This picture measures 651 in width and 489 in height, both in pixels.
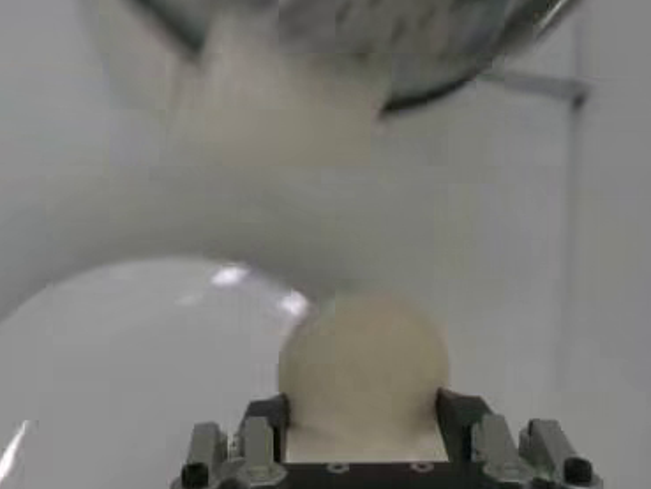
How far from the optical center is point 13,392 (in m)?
0.376

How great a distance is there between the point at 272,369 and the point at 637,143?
14.50 inches

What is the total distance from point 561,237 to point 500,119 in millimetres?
128

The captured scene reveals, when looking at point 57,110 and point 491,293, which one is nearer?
point 57,110

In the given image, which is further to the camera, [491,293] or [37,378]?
[491,293]

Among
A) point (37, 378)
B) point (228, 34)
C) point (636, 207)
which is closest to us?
point (228, 34)

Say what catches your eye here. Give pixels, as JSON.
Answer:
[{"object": "bun", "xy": [364, 361]}]

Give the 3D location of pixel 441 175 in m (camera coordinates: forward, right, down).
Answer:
(0.516, 0.103, -0.060)

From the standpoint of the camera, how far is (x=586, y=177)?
0.549 m

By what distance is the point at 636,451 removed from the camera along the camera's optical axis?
1.493 ft

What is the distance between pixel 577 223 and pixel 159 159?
384mm

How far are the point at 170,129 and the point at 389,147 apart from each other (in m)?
0.180

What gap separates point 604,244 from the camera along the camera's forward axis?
1.700 ft

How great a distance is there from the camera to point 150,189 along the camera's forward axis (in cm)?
42.8

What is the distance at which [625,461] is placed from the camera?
18.18 inches

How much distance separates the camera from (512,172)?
1.778 feet

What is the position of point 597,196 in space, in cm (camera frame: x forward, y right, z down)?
(53.3, 25.2, -4.4)

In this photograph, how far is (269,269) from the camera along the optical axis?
453 mm
